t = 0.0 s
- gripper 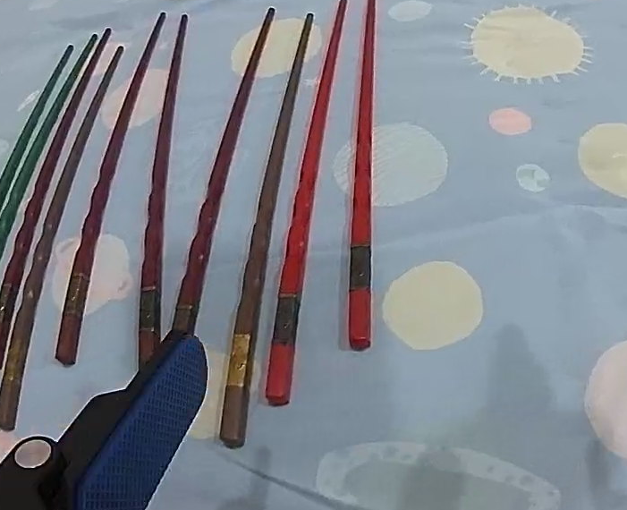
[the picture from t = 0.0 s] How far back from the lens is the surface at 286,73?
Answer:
Roughly 27.9 cm from the viewpoint.
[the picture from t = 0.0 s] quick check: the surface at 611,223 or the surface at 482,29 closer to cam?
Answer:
The closer one is the surface at 611,223.
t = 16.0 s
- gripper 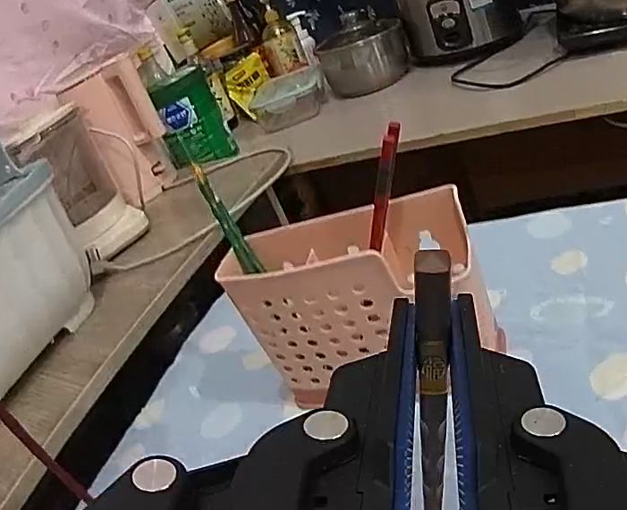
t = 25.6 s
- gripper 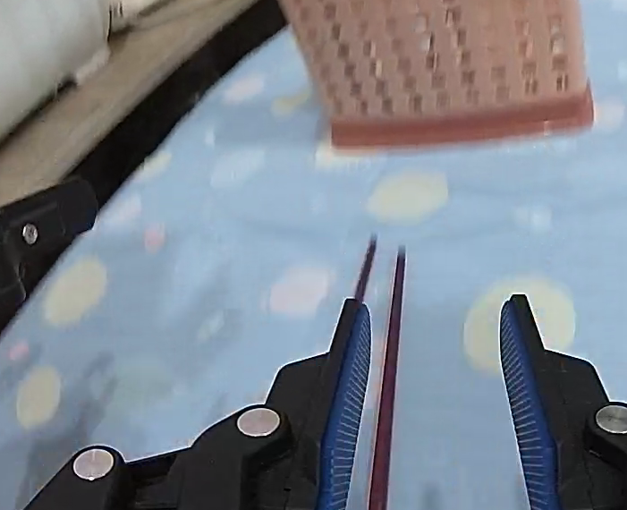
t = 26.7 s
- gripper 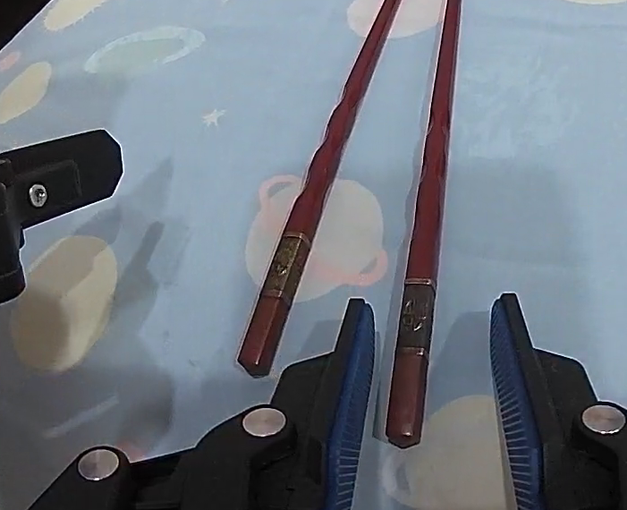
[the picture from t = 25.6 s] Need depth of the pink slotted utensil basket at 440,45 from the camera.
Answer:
Depth: 30.2 cm.
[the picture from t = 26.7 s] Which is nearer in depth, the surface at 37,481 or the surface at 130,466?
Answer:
Pretty sure it's the surface at 130,466.
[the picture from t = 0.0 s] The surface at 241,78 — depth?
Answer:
Estimated at 28.5 cm.
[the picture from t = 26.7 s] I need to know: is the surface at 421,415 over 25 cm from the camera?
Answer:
No
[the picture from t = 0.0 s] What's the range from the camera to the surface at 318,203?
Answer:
Roughly 22.8 cm from the viewpoint.
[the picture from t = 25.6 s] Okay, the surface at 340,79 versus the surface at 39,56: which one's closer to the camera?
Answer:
The surface at 340,79 is in front.
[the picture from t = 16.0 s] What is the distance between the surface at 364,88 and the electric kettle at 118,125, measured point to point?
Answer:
Around 47.6 cm, point to point.
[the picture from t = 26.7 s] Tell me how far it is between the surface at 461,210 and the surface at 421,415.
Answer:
roughly 5.7 cm
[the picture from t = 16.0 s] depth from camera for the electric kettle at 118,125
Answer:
It's 86.9 cm away.
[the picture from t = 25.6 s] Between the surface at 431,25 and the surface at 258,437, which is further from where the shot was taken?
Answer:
The surface at 431,25 is the farther one.
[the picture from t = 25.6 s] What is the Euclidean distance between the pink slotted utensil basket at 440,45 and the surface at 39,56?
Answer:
39.8 cm
